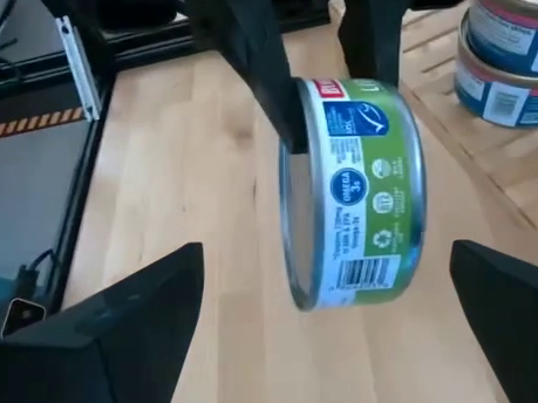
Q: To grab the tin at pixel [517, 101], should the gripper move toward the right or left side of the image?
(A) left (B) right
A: B
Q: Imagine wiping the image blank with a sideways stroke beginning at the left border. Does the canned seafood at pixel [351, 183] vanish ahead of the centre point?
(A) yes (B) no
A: B
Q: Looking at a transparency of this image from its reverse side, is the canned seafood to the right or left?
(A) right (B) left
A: B
